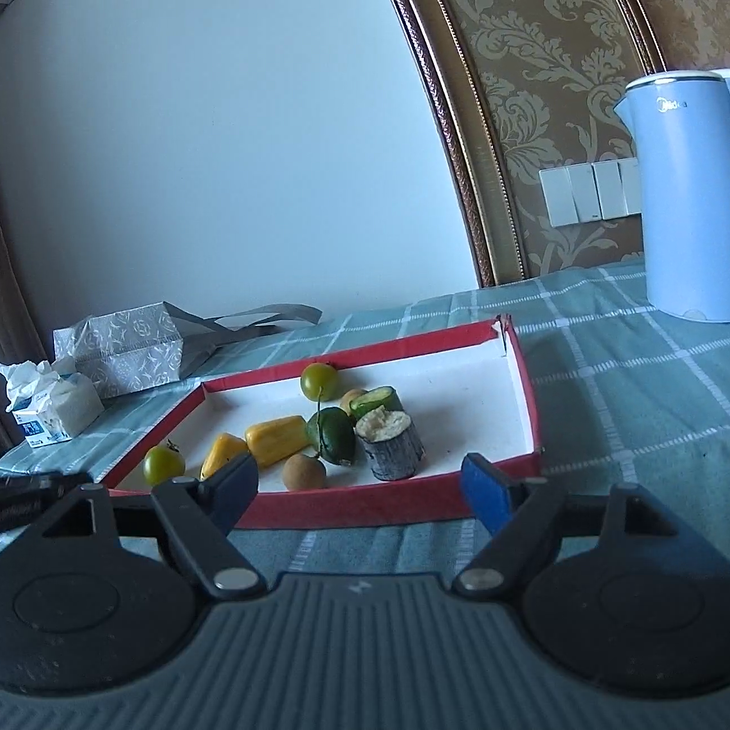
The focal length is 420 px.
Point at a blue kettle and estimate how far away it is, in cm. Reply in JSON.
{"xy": [681, 125], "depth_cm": 23.7}
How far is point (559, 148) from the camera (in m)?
0.516
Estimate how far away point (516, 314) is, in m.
0.440
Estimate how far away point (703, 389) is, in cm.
21.2
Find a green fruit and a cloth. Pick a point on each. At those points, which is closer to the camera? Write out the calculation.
Green fruit: pixel (334, 439), depth ≈ 27.1 cm
Cloth: pixel (703, 414), depth ≈ 19.3 cm
Compare the depths: 19.3 < 27.1
Closer: cloth
